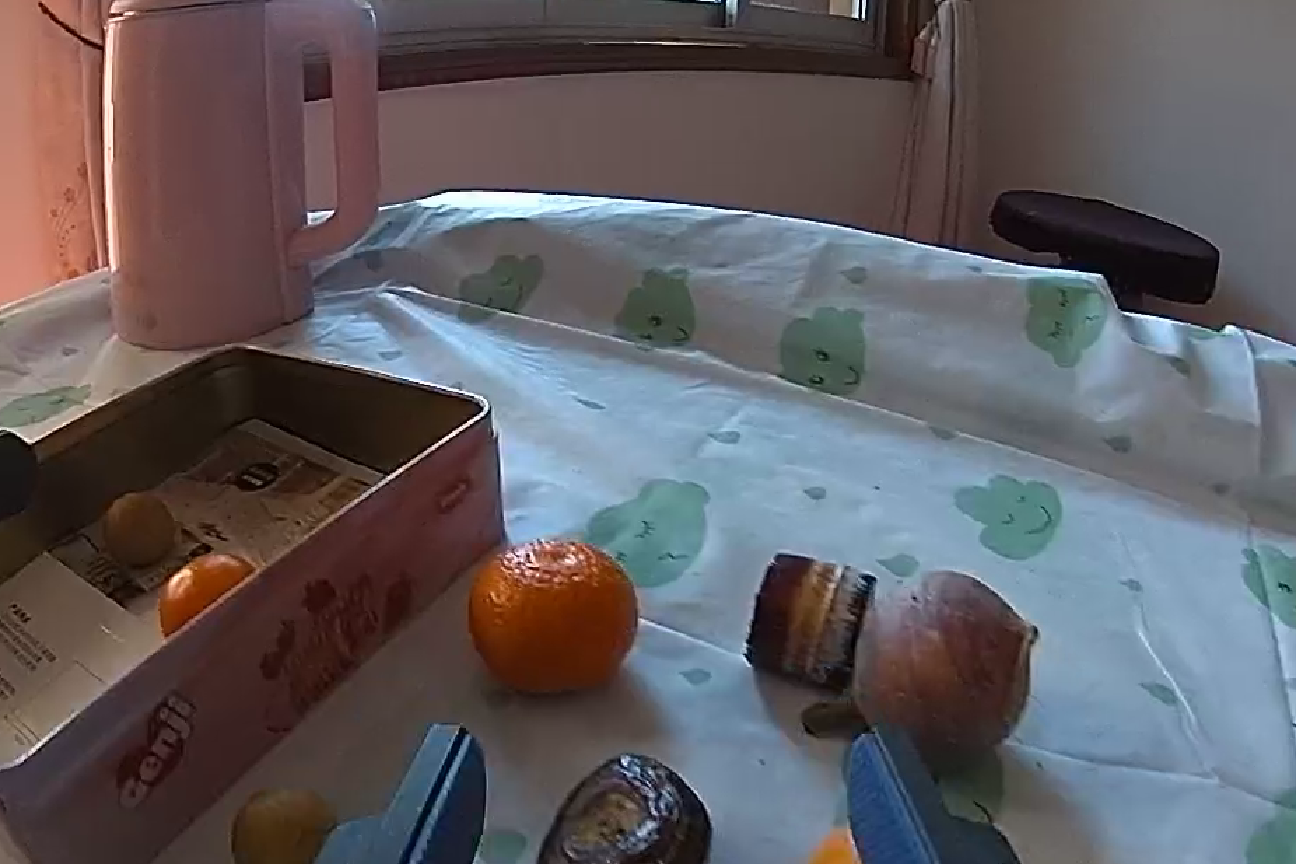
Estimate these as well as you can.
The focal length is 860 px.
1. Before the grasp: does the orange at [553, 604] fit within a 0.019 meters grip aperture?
no
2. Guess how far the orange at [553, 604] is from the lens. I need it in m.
0.218
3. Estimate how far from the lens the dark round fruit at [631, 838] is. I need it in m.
0.165
